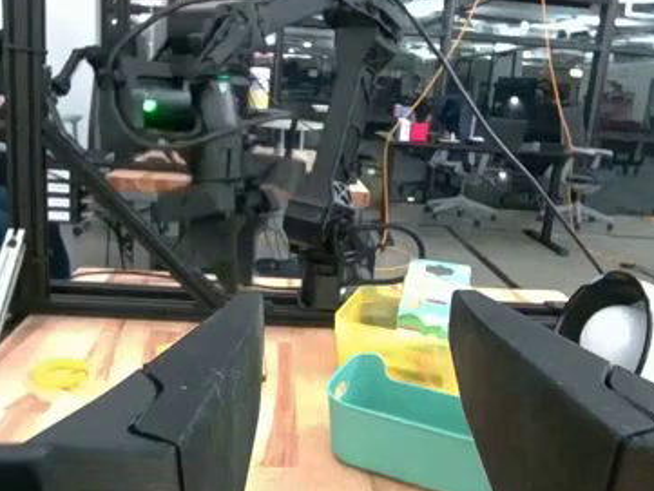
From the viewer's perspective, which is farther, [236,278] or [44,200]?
[44,200]

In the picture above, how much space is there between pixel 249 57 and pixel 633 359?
0.416 metres

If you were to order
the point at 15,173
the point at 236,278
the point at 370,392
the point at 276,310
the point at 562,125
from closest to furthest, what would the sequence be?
the point at 370,392 < the point at 236,278 < the point at 15,173 < the point at 276,310 < the point at 562,125

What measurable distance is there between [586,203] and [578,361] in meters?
4.563

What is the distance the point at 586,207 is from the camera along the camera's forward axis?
13.997ft

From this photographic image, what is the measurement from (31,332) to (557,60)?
13.160 ft

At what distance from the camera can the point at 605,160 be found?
419.8cm

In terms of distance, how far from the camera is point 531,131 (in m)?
4.062

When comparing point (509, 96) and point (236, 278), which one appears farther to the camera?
point (509, 96)

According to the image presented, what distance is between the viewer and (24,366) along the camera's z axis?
0.588 metres

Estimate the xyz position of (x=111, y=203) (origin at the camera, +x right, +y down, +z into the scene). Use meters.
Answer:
(-0.252, -0.049, 0.681)

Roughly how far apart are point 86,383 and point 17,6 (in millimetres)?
405

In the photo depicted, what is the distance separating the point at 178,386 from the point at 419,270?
0.627 meters

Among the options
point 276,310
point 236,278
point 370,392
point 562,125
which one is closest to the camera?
point 370,392

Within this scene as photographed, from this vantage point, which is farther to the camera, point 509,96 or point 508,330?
point 509,96

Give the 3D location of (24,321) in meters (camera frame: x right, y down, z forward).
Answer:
(-0.356, 0.089, 0.685)

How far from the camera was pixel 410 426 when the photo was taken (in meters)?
0.446

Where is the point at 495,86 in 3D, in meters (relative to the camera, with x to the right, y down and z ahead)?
(1.133, -1.077, 3.956)

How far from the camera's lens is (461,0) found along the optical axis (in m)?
3.763

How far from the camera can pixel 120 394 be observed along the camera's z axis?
6.7 centimetres

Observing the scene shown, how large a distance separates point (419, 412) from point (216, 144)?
30.4 centimetres

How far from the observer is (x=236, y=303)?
3.86 inches

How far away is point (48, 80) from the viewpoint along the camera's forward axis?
64.8 cm
